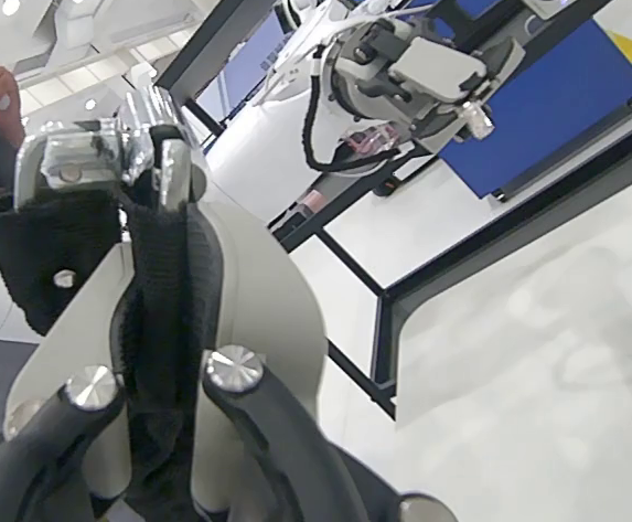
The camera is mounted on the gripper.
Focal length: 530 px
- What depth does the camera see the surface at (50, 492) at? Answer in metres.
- About 0.068 m
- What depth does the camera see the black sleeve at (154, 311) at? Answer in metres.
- About 0.106 m
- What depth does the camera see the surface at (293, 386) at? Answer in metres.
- About 0.095 m
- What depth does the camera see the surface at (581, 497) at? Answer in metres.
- About 0.397 m
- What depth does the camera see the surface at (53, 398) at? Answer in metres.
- About 0.077 m
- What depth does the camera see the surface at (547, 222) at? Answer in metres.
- About 0.949 m
